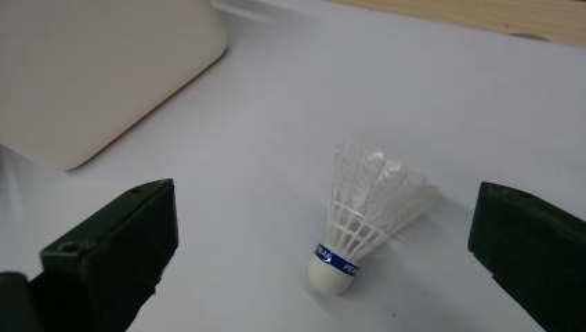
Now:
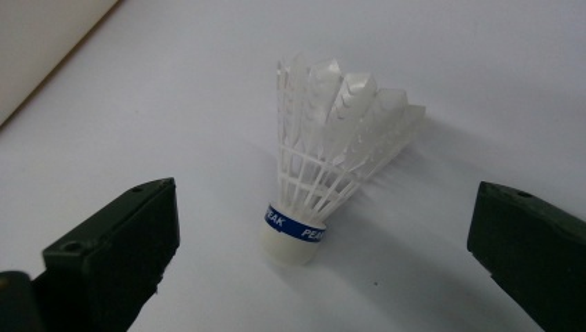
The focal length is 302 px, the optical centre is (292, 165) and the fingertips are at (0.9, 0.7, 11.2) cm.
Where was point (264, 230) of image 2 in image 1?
[314, 262]
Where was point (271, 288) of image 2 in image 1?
[310, 312]
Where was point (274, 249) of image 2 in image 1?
[321, 277]
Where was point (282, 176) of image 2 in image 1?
[332, 223]
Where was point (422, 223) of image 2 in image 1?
[432, 271]
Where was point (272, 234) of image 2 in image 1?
[321, 265]
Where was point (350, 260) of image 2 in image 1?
[375, 296]
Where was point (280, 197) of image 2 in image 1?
[328, 239]
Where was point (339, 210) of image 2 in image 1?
[370, 256]
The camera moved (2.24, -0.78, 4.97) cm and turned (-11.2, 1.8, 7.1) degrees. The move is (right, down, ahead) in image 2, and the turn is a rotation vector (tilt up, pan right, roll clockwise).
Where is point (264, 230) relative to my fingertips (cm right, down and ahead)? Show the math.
In image 1: (314, 262)
Lens distortion: small
With the camera's turn undone = (314, 262) rotated by (11.2, -1.8, -7.1) degrees = (312, 197)
Parallax in x = 312 − 264 = 48 px
Pixels from centre = 312 − 292 = 20 px
Depth = (focal length × move right − pixels from centre × move ahead) / parallax = (302 × 2.24 − 20 × 4.97) / 48 = (676.48 − 99.4) / 48 = 577.08 / 48 = 12.0 cm
Right of the camera = (x − centre x) × depth / focal length = (264 − 292) × 12.0 / 302 = -1.1 cm
Down from the camera = (y − centre y) × depth / focal length = (230 − 165) × 12.0 / 302 = 2.6 cm
From the fingertips = (right, down, depth) − fingertips = (-1.1, 2.6, 12.0) − (0.9, 0.7, 11.2) = (-2.0, 1.9, 0.8) cm
Between the fingers? no
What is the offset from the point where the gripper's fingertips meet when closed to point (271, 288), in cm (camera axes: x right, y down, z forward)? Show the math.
In image 1: (310, 312)
Lens distortion: small
With the camera's turn undone = (310, 312) rotated by (11.2, -1.8, -7.1) degrees = (313, 242)
Parallax in y = 242 − 288 = -46 px
Pixels from centre = 242 − 165 = 77 px
Depth = (focal length × move down − pixels from centre × move ahead) / parallax = (302 × (-0.78) − 77 × 4.97) / (-46) = (-235.56 − 382.69) / (-46) = -618.25 / (-46) = 13.4 cm
Right of the camera = (x − centre x) × depth / focal length = (271 − 292) × 13.4 / 302 = -0.9 cm
Down from the camera = (y − centre y) × depth / focal length = (288 − 165) × 13.4 / 302 = 5.5 cm
From the fingertips = (right, down, depth) − fingertips = (-0.9, 5.5, 13.4) − (0.9, 0.7, 11.2) = (-1.8, 4.8, 2.2) cm
Between the fingers? no
